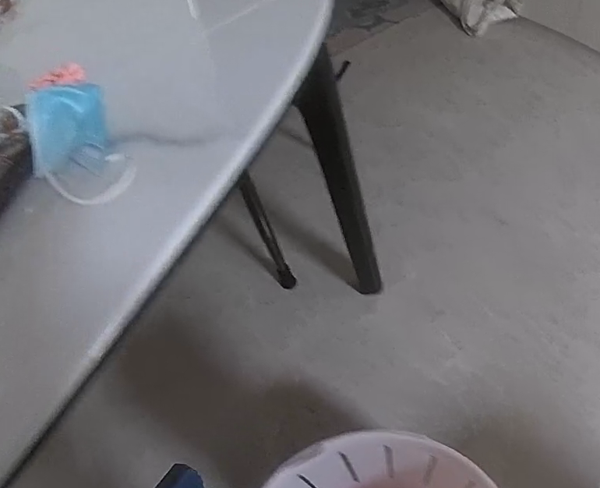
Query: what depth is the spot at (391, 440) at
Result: roughly 0.41m
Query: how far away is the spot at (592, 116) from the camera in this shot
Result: roughly 1.35m
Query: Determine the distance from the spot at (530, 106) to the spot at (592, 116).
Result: roughly 0.22m
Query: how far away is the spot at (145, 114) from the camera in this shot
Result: roughly 0.38m
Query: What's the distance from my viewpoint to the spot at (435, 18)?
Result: roughly 1.83m
